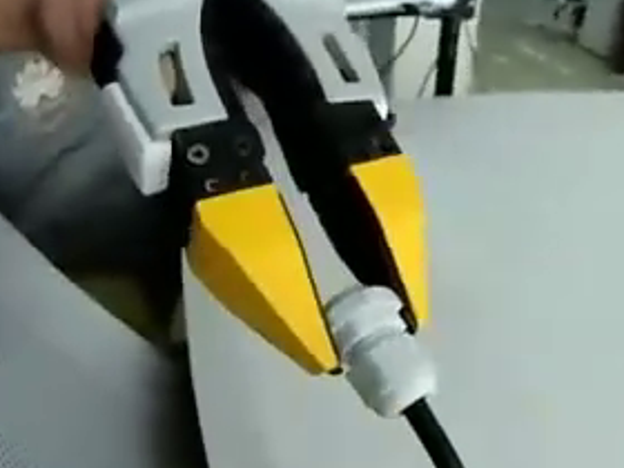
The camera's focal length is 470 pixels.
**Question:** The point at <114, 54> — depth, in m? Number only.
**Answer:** 0.124

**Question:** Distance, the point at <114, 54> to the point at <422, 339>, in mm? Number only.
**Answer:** 263

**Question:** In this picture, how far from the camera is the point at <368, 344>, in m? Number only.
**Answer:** 0.109

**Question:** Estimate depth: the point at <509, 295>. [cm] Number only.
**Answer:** 33.5

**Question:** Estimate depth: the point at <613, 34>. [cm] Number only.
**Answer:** 303.5

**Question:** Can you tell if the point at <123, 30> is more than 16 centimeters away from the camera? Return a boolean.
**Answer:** false

